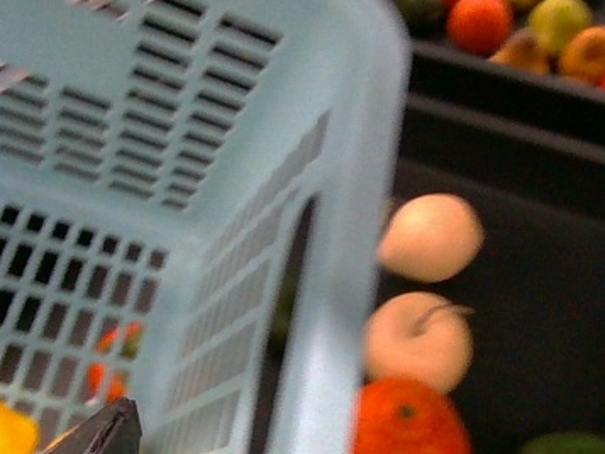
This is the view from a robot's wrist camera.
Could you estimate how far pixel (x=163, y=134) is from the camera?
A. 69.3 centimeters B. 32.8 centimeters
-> B
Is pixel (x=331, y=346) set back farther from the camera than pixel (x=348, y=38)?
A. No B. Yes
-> A
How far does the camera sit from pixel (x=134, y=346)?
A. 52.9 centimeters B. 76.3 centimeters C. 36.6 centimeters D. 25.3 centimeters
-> C
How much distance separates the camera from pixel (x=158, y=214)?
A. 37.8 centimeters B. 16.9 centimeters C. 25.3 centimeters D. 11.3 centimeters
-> A
